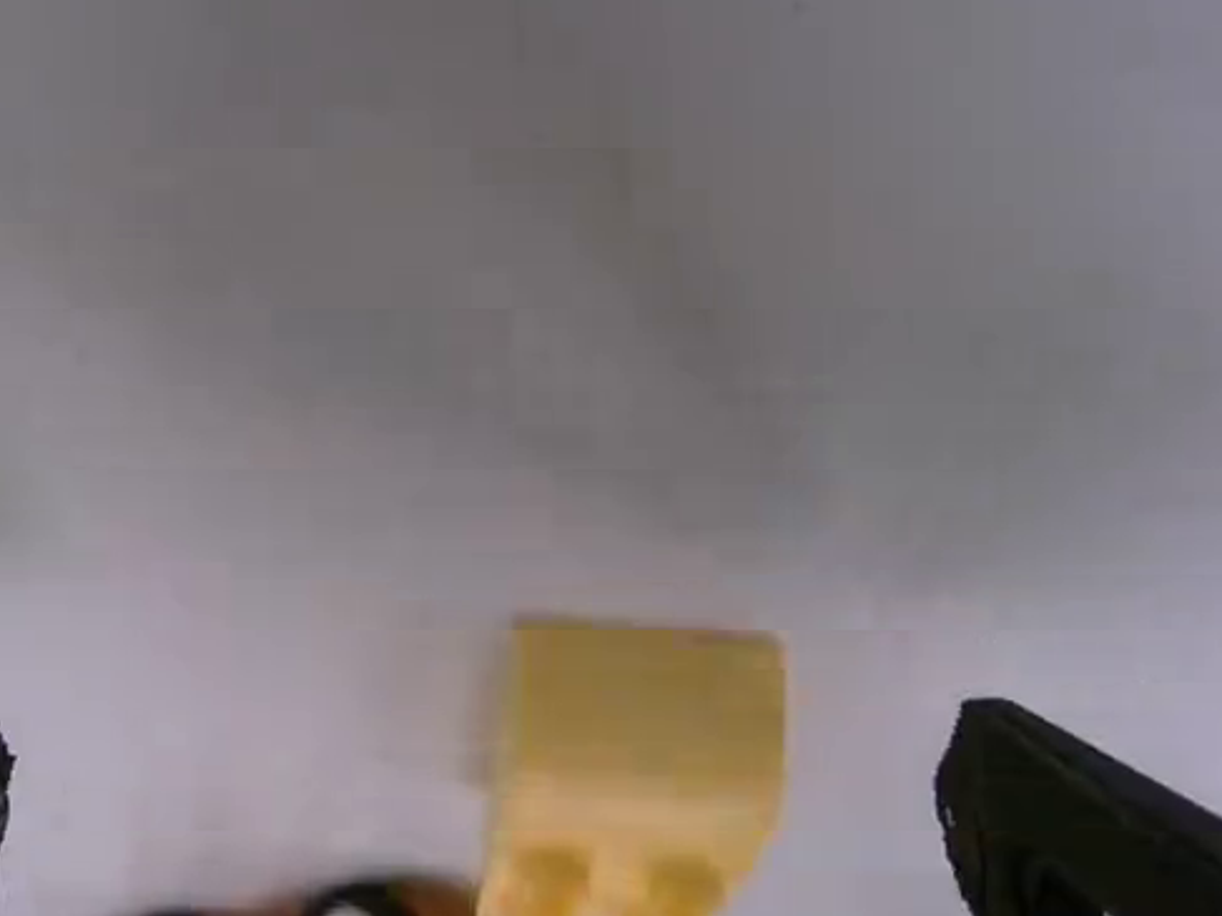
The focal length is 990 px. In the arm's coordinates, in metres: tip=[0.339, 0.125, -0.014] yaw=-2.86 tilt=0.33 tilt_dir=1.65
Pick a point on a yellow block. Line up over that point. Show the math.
Yellow block: at (641, 769)
Spot straight below the gripper: (495, 553)
Offset right in the image: about 0.017 m
Offset up in the image: about -0.017 m
Image right, in the arm's axes = (cos(yaw), sin(yaw)) = (cos(-2.86), sin(-2.86)) = (-0.961, -0.278)
Image up, in the arm's axes = (-sin(yaw), cos(yaw)) = (0.278, -0.961)
Move = offset right * image right + offset up * image up = 0.017 * (-0.961, -0.278) + (-0.017) * (0.278, -0.961) = (-0.021, 0.012) m
New position = tip + move = (0.339, 0.125) + (-0.021, 0.012) = (0.318, 0.137) m
Length of the move = sqrt((-0.021)^2 + 0.012^2) = 0.024 m
Lined up before moving (within 0.02 m)? 0.024 >= 0.02, so no
